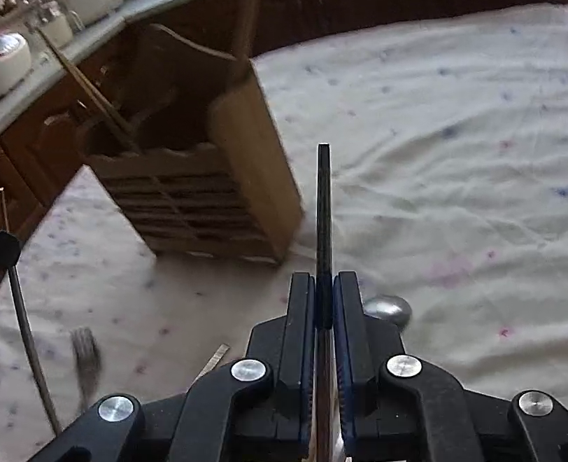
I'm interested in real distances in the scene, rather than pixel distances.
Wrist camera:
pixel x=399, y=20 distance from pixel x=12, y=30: 1435 mm.
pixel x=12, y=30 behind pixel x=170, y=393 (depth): 1011 mm.
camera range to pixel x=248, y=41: 263 mm.
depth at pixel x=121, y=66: 1376 mm.
